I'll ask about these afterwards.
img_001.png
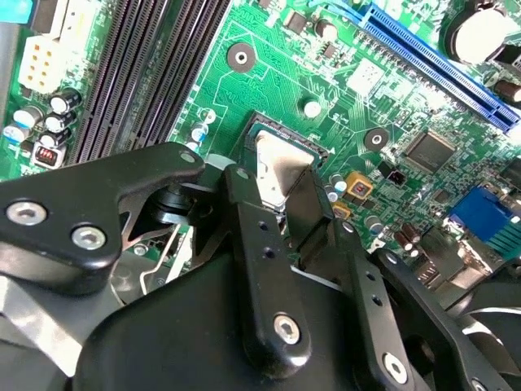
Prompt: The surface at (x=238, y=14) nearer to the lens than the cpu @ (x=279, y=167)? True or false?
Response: True

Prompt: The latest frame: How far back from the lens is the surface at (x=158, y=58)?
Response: 131 millimetres

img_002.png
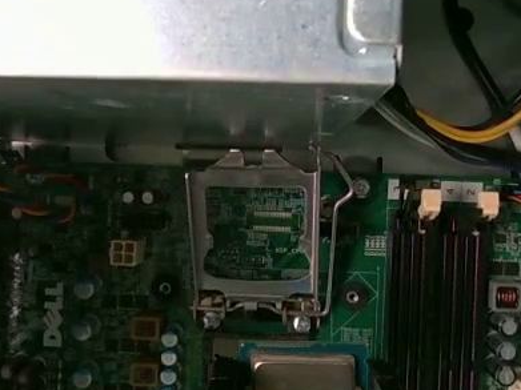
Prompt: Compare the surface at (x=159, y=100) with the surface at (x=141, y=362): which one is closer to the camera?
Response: The surface at (x=159, y=100)

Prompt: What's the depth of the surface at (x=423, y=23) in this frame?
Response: 214 millimetres

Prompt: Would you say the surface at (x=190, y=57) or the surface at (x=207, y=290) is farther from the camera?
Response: The surface at (x=207, y=290)

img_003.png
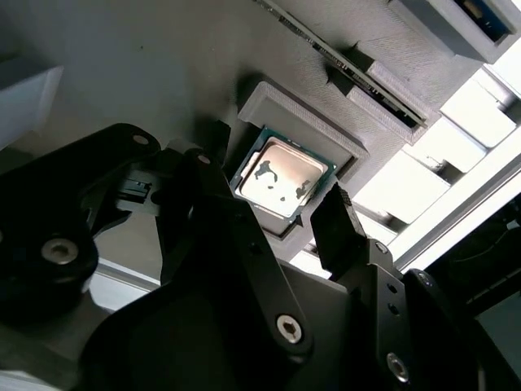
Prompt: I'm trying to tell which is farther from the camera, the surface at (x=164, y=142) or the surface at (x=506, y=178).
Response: The surface at (x=506, y=178)

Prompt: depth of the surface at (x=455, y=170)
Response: 171 millimetres

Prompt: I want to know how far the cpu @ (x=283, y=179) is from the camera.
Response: 143 millimetres

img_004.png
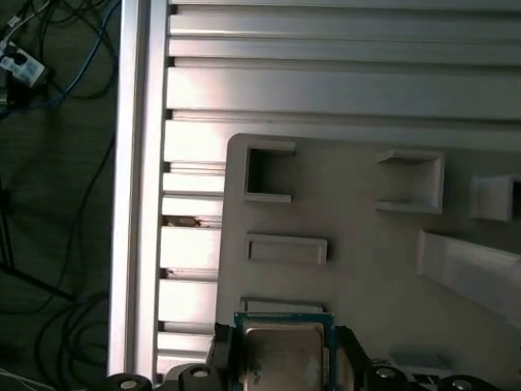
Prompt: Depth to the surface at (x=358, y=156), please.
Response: 293 millimetres

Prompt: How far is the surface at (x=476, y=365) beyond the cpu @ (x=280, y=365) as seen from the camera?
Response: 139 millimetres

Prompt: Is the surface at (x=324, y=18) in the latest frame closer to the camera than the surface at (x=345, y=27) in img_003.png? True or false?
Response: False

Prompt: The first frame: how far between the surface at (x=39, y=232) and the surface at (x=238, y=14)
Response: 107 millimetres

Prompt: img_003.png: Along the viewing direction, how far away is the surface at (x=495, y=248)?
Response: 1349 millimetres

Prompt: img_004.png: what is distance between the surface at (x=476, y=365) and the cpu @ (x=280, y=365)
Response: 210 millimetres

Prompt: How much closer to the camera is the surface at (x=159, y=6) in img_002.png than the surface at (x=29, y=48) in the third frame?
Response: 53 millimetres

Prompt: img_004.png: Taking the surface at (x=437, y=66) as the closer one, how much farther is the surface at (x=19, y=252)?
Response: 872 millimetres

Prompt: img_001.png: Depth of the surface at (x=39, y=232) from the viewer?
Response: 60 millimetres

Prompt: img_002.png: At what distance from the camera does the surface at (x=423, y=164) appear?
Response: 215 millimetres

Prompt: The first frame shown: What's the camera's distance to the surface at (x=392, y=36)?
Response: 124 millimetres

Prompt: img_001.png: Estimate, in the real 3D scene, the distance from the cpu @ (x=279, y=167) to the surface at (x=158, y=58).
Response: 71 millimetres

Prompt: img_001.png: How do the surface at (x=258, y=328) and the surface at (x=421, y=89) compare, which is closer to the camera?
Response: The surface at (x=258, y=328)

